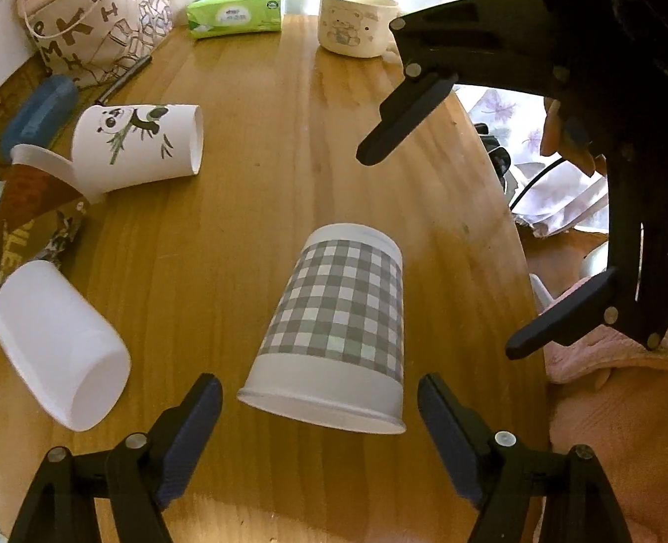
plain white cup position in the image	(x=60, y=342)
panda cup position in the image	(x=137, y=145)
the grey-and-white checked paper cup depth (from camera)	11 cm
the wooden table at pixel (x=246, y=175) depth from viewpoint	20 cm
